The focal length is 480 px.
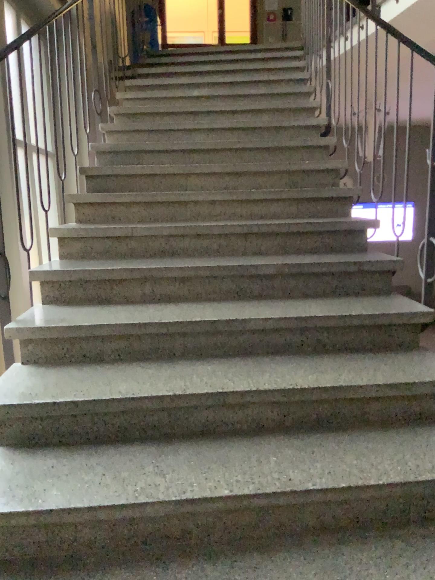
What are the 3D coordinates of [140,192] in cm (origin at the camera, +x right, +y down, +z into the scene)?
(-43, -52, 272)

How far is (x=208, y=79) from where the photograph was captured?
167 inches

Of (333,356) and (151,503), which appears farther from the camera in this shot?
(333,356)

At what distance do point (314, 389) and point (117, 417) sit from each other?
2.12ft

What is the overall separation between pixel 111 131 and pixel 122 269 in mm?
1763

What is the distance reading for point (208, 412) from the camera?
1.55m

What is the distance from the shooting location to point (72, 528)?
126cm

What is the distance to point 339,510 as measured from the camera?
1.34 m

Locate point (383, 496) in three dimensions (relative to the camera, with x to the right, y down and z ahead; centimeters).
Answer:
(46, 59, 132)

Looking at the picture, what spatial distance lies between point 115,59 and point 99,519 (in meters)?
3.83

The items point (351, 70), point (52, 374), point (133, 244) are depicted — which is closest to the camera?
point (52, 374)

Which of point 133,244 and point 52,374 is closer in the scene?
point 52,374

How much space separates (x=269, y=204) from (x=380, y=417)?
134 centimetres

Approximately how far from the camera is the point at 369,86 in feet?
8.13

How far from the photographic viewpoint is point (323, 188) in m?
2.74

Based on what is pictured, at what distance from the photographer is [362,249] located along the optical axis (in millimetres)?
2293

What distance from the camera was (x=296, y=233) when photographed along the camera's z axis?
2.37 meters

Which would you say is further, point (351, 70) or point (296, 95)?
point (296, 95)

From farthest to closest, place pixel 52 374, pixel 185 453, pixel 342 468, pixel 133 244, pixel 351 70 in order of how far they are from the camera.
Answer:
pixel 351 70 → pixel 133 244 → pixel 52 374 → pixel 185 453 → pixel 342 468

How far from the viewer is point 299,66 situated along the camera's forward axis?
4305 mm

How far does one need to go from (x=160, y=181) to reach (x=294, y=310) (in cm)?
137

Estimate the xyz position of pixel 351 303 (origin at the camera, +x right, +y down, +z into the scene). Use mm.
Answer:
(554, 82, 1964)

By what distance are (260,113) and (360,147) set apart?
127 centimetres
